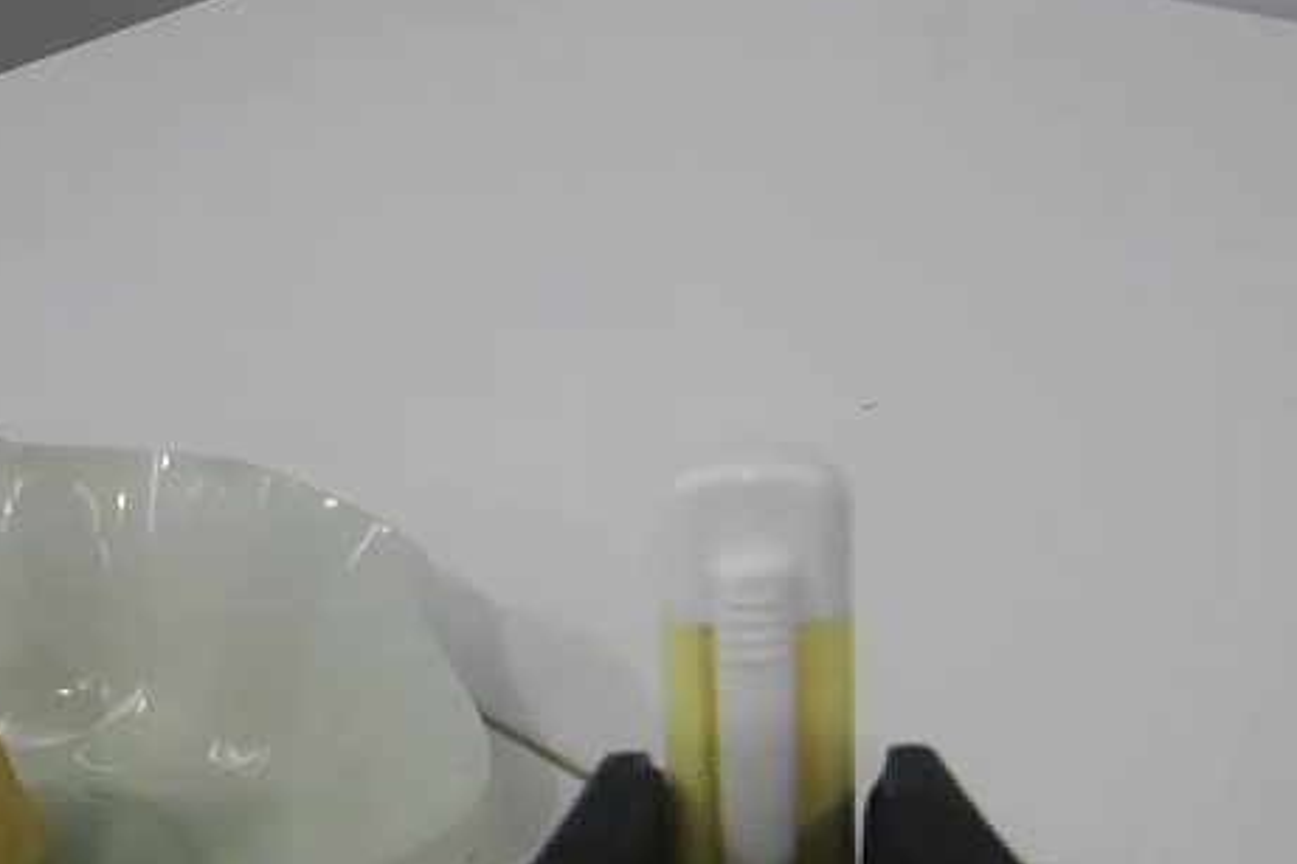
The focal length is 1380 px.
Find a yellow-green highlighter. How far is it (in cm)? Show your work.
Pixel: (761, 840)
Edges: (679, 849), (854, 846)
Apparent span = √((854 - 679)² + (849 - 846)²) = 175 px
Real span ≈ 1.4 cm
Distance = focal length · real span / apparent span = 1380 · 1.4 / 175 = 11.0 cm
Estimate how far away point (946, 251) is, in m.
0.523
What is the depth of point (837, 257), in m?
0.522
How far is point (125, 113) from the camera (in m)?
0.652
